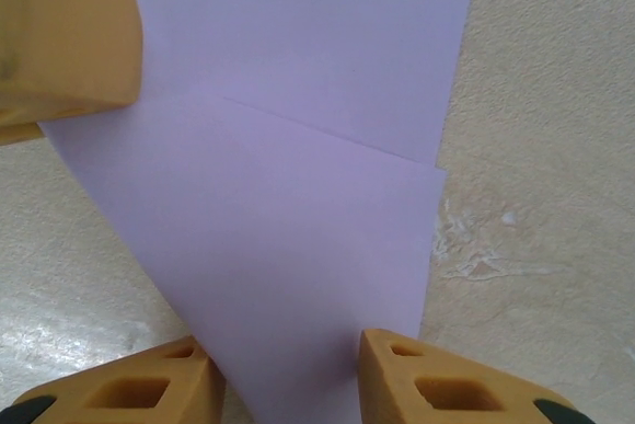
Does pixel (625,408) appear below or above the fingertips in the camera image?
below
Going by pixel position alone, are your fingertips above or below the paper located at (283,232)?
below
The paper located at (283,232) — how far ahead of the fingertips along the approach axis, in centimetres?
1.8 centimetres
